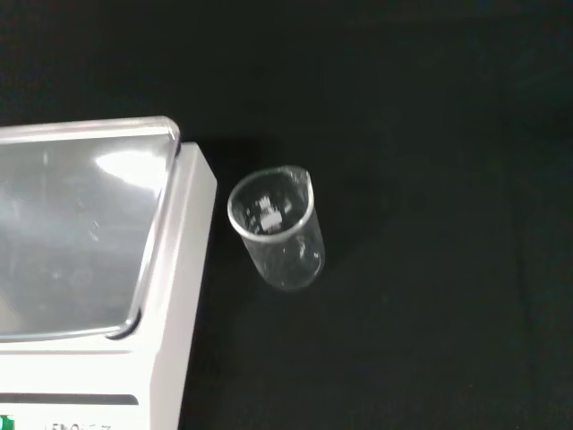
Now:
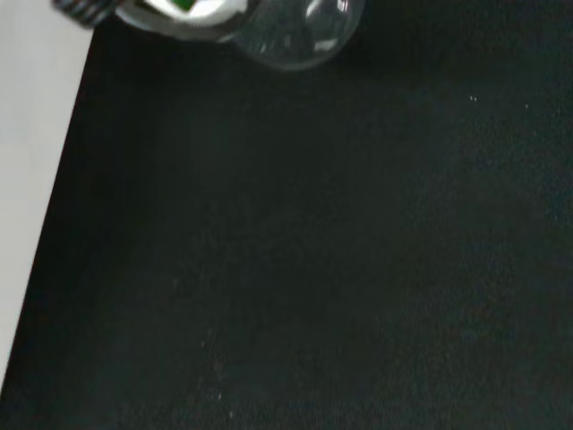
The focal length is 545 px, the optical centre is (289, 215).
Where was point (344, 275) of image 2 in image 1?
[328, 395]
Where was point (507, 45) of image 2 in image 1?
[400, 267]
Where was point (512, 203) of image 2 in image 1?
[408, 350]
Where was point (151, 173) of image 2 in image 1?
[231, 353]
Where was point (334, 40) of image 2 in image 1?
[314, 275]
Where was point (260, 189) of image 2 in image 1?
[284, 355]
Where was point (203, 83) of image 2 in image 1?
[253, 304]
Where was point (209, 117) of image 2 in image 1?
[257, 321]
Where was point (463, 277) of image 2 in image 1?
[387, 390]
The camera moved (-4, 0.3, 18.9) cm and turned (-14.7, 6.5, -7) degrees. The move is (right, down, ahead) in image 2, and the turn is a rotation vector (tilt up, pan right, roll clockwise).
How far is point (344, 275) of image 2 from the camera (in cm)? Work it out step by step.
Match in image 1: (328, 395)
Lens distortion: small
Corrected for the turn = (328, 395) rotated by (14.7, -6.5, 7) degrees = (253, 249)
Shift in x = 253 - 344 = -91 px
Pixels from centre = 253 - 289 = -36 px
Depth = (focal length × move right - pixels from centre × move ahead) / shift = (545 × (-4) - (-36) × 18.9) / (-91) = (-2180 - (-680.4)) / (-91) = -1499.6 / (-91) = 16.5 cm
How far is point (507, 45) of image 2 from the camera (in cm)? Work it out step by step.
Match in image 1: (400, 267)
Lens distortion: small
Corrected for the turn = (400, 267) rotated by (14.7, -6.5, 7) degrees = (339, 136)
Shift in x = 339 - 507 = -168 px
Pixels from centre = 339 - 289 = 50 px
Depth = (focal length × move right - pixels from centre × move ahead) / shift = (545 × (-4) - 50 × 18.9) / (-168) = (-2180 - 945) / (-168) = -3125 / (-168) = 18.6 cm
